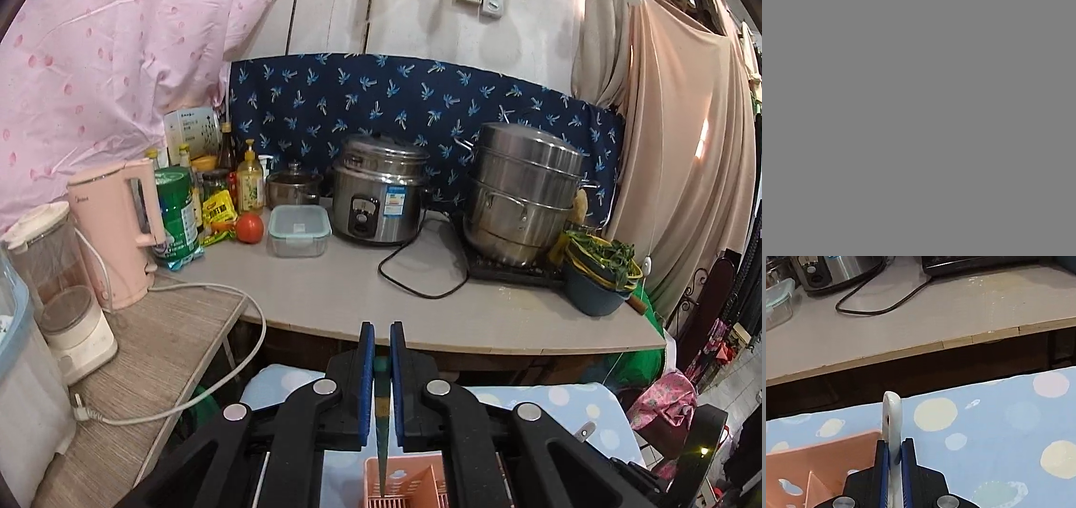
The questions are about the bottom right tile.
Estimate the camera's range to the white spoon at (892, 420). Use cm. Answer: 11.4cm
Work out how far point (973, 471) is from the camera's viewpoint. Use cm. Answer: 27.1cm
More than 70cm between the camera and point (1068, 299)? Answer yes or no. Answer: no
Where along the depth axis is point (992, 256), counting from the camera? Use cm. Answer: 51.2cm
